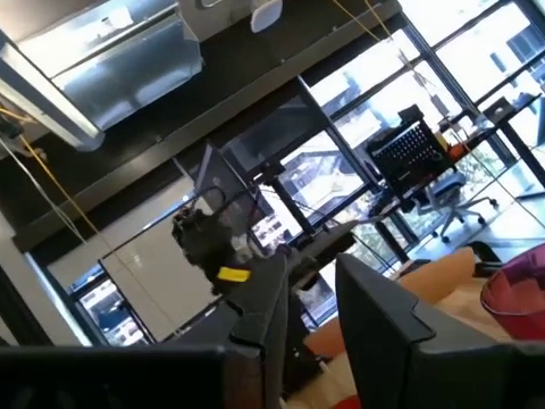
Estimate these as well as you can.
how far is the spot at pixel (198,312) from the spot at pixel (358,63) in real life
Answer: 2.95 meters
For this image, determine the depth of the spot at pixel (358,63).
Answer: 3.85 meters
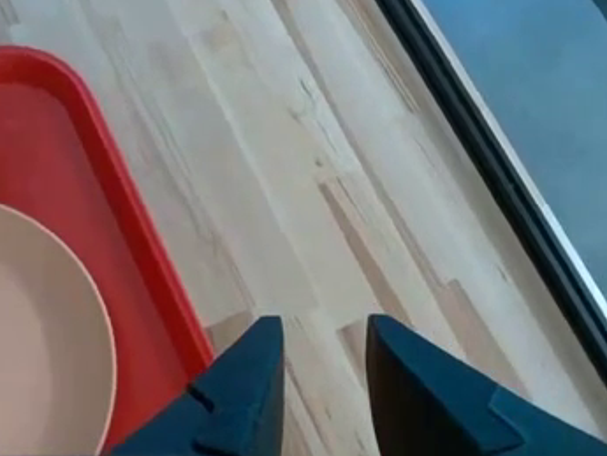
how far is the spot at pixel (27,23) from the spot at pixel (122,409) in real life
Answer: 0.33 meters
For this image, determine the depth of the spot at pixel (168,259).
Answer: 0.41 meters
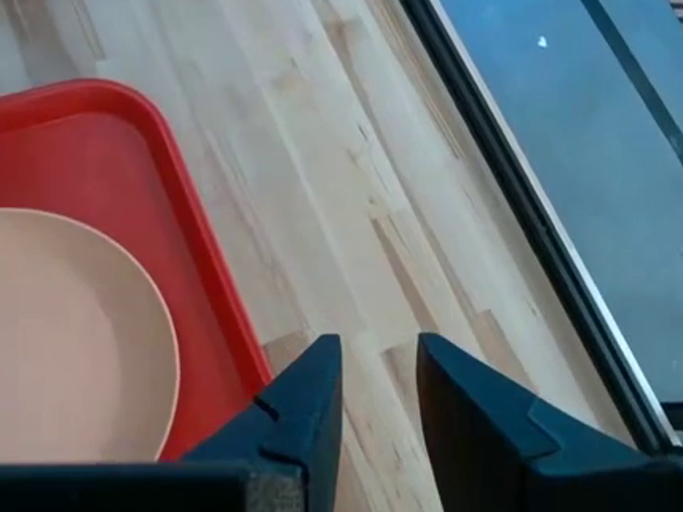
how far is the spot at pixel (431,297) from the spot at pixel (439,40) in real life
Answer: 0.27 meters
For this image, determine the depth of the spot at pixel (149,150).
Answer: 0.45 meters
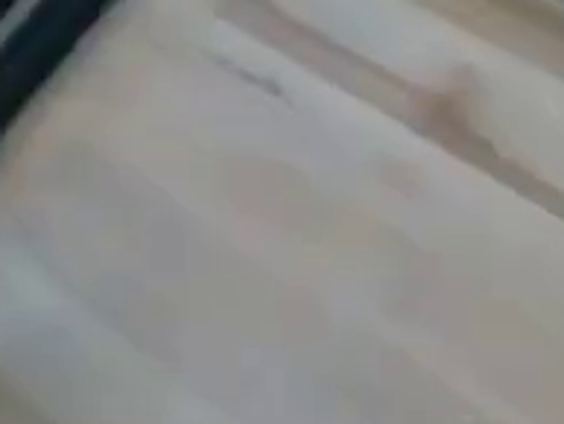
how far is the spot at pixel (469,241) from the spot at pixel (322,390) in real life
Answer: 0.09 meters
For this image, determine the depth of the spot at pixel (322,390).
Answer: 0.41 meters
